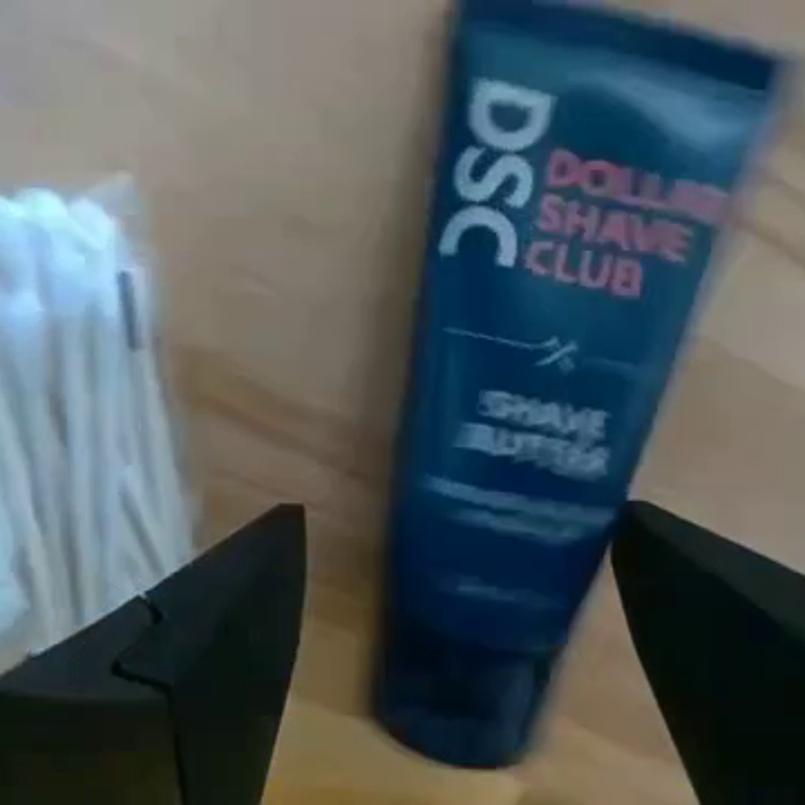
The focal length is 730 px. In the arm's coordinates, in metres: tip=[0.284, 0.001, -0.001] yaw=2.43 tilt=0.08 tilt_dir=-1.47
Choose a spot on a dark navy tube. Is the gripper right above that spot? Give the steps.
Dark navy tube: at (569, 381)
Spot straight below the gripper: (474, 526)
Offset right in the picture ≈ 0.010 m
Offset up in the picture ≈ 0.026 m
Picture right, in the arm's axes = (cos(yaw), sin(yaw)) = (cos(2.43), sin(2.43)) = (-0.757, 0.653)
Picture up, in the arm's axes = (-sin(yaw), cos(yaw)) = (-0.653, -0.757)
Move = offset right * picture right + offset up * picture up = 0.010 * (-0.757, 0.653) + 0.026 * (-0.653, -0.757) = (-0.025, -0.013) m
Goal = tip + move = (0.284, 0.001) + (-0.025, -0.013) = (0.259, -0.012) m
Distance to move = sqrt((-0.025)^2 + (-0.013)^2) = 0.028 m
Lined up (within 0.02 m)? 0.028 >= 0.02, so no
